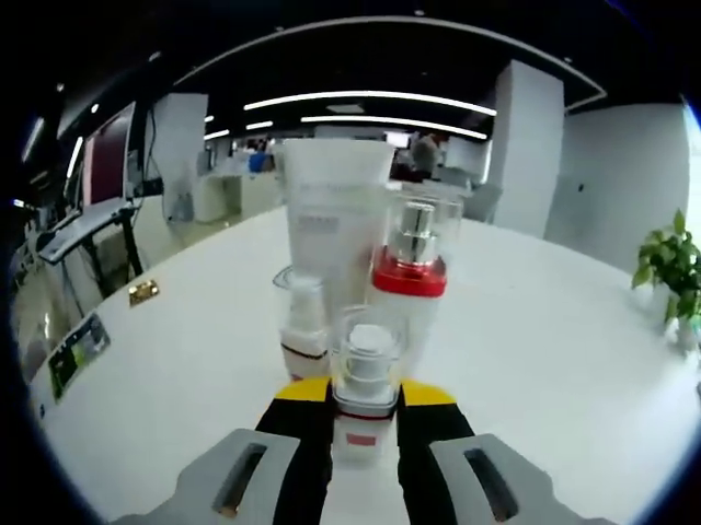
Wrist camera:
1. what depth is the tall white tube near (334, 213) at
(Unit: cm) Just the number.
11.5
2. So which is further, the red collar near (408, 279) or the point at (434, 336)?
point at (434, 336)
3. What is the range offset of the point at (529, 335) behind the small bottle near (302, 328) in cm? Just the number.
14.3
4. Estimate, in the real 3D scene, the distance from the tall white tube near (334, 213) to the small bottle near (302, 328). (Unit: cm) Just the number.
6.1
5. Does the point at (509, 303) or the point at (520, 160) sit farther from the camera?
point at (520, 160)
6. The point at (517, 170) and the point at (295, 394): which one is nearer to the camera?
point at (295, 394)
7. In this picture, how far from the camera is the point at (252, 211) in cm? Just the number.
242.8
